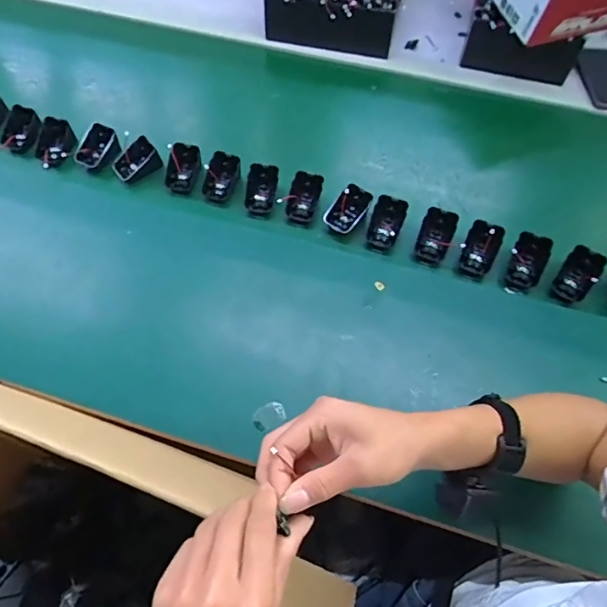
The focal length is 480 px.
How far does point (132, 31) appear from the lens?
3.505 ft

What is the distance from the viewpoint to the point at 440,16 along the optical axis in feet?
3.120

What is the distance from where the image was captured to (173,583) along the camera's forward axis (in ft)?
0.940

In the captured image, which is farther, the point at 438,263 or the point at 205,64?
the point at 205,64

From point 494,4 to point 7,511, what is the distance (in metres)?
1.117

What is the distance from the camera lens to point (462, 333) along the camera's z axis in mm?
600

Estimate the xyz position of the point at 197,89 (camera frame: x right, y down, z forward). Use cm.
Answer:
(-24.7, -50.1, 111.8)

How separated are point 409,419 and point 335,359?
0.241 m

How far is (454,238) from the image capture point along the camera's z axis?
2.153ft

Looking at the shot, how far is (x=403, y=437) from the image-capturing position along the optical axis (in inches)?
14.26

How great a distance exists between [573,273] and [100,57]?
3.765 feet

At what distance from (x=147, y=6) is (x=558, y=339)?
40.03 inches

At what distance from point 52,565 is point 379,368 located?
20.15 inches

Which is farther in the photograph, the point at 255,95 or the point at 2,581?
the point at 255,95

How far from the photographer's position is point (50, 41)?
1159 mm

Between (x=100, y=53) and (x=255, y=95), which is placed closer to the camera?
(x=255, y=95)

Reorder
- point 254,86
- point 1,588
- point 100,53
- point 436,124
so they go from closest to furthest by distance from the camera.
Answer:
point 1,588
point 436,124
point 254,86
point 100,53

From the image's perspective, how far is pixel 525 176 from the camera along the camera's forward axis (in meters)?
0.876

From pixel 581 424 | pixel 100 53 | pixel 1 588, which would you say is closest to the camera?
pixel 581 424

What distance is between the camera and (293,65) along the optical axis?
35.84 inches

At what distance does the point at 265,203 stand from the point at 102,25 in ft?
2.402

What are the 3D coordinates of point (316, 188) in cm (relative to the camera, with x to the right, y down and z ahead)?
(1.9, -16.4, 68.3)

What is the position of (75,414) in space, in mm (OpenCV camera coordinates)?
(-260, 127, 543)
